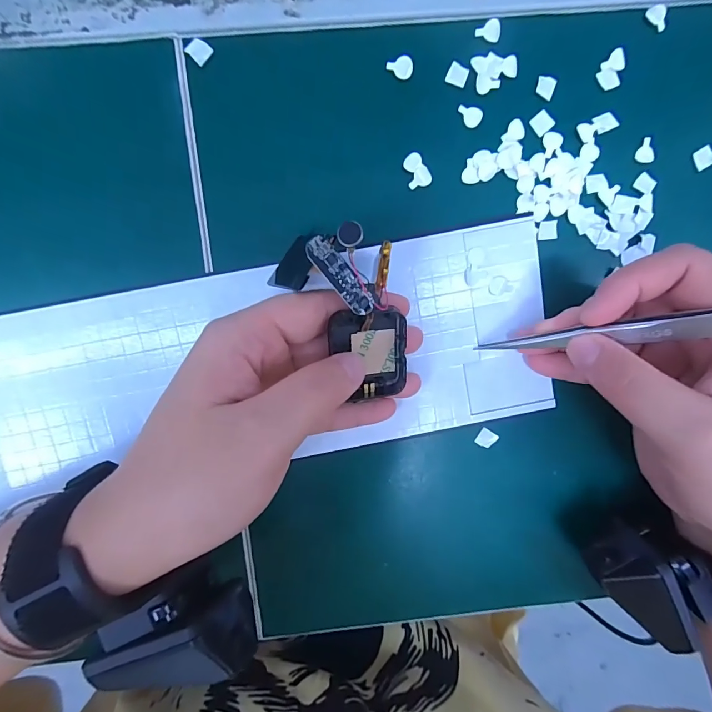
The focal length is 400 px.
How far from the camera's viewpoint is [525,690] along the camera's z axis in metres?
0.234

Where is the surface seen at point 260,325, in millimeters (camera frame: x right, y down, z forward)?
(-35, -11, 149)

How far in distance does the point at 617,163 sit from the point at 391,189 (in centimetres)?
10.9

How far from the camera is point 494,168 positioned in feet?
0.627

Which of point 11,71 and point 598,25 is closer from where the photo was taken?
point 598,25

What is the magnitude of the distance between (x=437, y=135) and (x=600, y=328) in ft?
0.372

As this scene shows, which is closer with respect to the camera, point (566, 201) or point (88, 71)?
point (566, 201)

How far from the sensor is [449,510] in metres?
0.246

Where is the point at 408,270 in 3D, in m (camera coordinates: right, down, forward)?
(0.025, -0.040, 0.191)

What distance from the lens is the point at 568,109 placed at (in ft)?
0.624

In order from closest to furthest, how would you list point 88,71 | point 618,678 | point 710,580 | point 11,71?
point 710,580 → point 11,71 → point 88,71 → point 618,678

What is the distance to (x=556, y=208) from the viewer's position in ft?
0.641

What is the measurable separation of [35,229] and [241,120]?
51.3cm

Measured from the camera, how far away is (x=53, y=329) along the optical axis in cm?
19.0

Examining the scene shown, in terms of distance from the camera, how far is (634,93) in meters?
0.190

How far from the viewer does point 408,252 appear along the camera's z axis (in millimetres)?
191

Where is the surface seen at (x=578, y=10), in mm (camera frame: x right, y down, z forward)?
(102, -158, 185)

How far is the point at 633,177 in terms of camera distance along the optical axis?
7.71 inches

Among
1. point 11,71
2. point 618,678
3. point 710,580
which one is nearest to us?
point 710,580

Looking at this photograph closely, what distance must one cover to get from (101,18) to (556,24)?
20.3cm

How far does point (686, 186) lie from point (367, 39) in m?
0.169

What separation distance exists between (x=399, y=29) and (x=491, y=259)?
111 mm

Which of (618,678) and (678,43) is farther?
(618,678)
